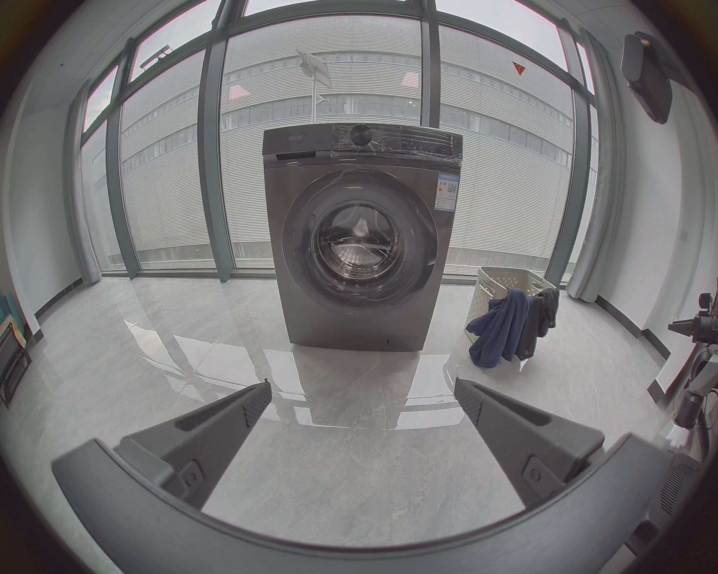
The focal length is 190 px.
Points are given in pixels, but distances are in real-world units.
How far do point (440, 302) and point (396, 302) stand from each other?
666mm

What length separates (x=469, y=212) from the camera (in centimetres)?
128.1

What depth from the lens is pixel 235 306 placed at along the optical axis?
1.10m

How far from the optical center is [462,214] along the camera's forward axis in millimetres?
1291

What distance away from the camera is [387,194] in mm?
530

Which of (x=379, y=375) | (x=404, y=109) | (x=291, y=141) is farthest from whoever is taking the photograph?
(x=404, y=109)

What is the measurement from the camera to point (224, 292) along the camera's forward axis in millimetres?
1252

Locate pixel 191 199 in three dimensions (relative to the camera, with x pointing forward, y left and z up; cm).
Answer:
(117.4, 133.1, 69.6)

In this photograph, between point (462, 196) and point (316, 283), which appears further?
point (462, 196)

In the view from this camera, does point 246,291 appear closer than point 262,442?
No

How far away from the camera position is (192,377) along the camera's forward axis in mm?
621

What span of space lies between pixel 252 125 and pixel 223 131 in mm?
250

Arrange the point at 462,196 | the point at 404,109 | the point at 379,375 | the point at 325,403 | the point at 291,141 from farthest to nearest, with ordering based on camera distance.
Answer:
the point at 462,196 → the point at 404,109 → the point at 379,375 → the point at 325,403 → the point at 291,141

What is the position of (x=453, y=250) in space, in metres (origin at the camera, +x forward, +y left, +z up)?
(1.424, -0.748, 0.285)

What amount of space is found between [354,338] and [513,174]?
1.65 meters

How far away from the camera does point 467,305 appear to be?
118.6 centimetres

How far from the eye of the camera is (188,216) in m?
1.24

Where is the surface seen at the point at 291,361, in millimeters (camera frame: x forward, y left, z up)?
(772, 282, -316)

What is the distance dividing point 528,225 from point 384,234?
1.58 m

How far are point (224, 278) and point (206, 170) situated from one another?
0.82 metres

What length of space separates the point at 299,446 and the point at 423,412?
422 millimetres

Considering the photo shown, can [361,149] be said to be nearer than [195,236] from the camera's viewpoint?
Yes

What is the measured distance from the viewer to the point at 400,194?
527 millimetres
